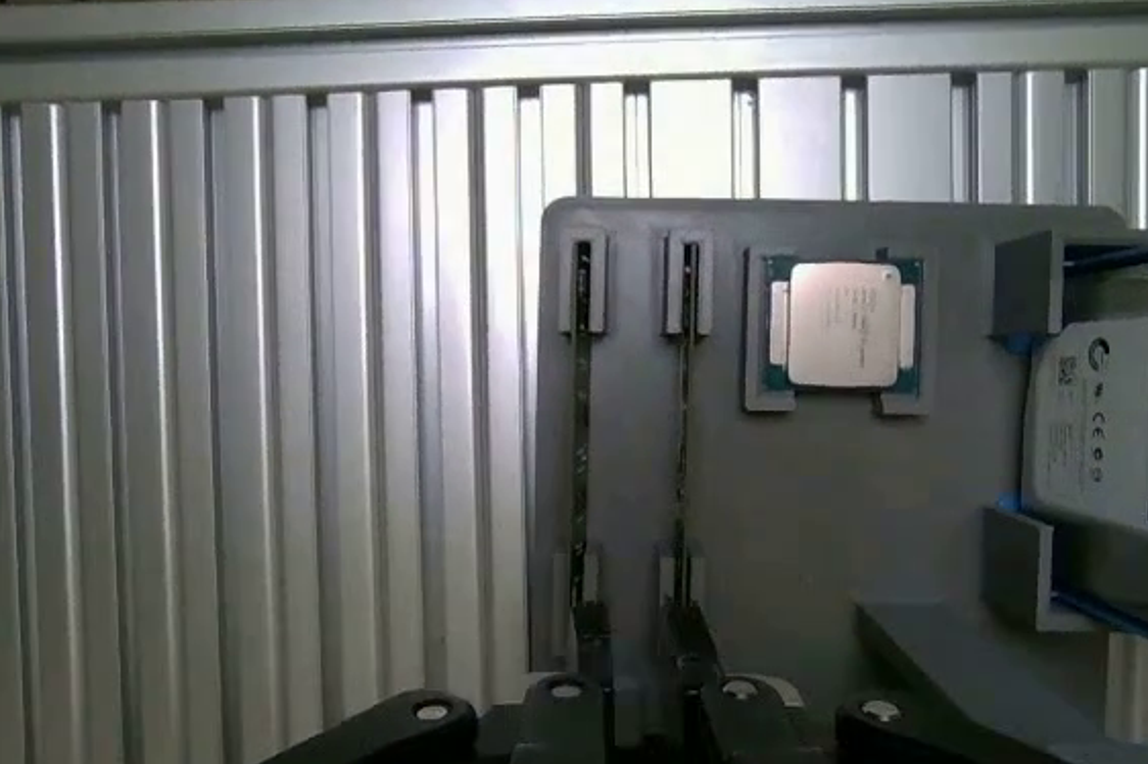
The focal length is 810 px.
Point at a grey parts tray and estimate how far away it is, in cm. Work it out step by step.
Location: (830, 501)
Opposite edges: (816, 701), (835, 203)
Size in the image = √((835 − 816)² + (701 − 203)²) = 498 px
Real size ≈ 17.9 cm
Depth = focal length × real size ÷ size in the image = 810 × 17.9 ÷ 498 = 29.1 cm
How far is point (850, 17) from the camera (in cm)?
29.2
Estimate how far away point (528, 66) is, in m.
0.296
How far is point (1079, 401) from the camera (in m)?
0.246
